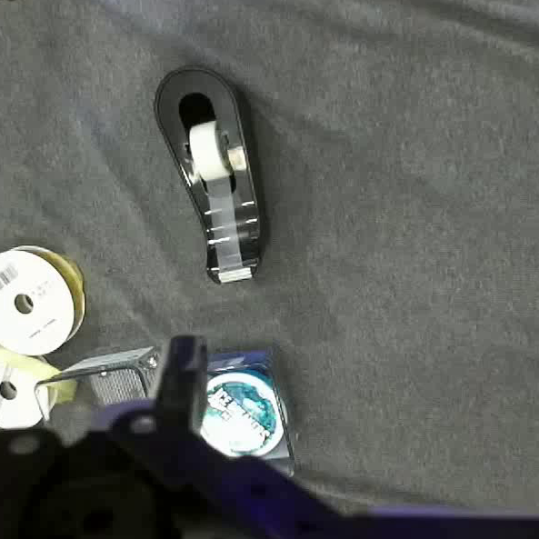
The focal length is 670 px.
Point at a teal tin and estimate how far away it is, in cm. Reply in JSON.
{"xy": [243, 416], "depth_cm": 55.5}
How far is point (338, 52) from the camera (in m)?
0.508
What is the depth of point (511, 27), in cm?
47.9
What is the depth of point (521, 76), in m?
0.485
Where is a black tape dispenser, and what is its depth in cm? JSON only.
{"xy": [219, 180], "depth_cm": 51.3}
